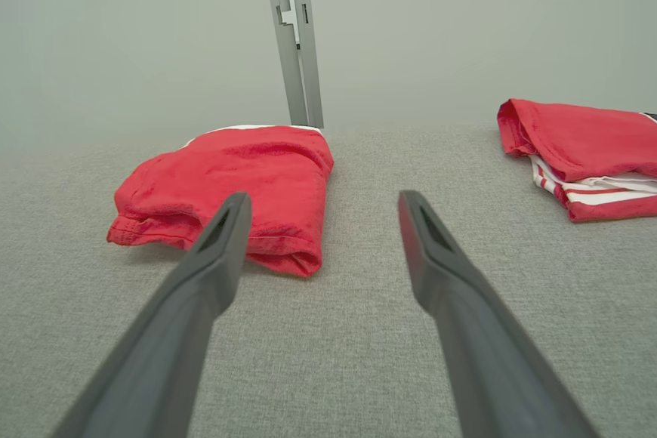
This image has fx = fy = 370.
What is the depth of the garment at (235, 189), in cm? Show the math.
True size ~ 17.0 cm
Opposite edges: (133, 172), (325, 205)
Apparent size = sqrt((325 - 133)**2 + (205 - 172)**2) = 195 px
Depth = focal length * true size / apparent size = 370 * 17.0 / 195 = 32.3 cm
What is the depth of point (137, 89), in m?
0.870
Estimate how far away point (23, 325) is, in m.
0.260
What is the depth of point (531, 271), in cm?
24.4
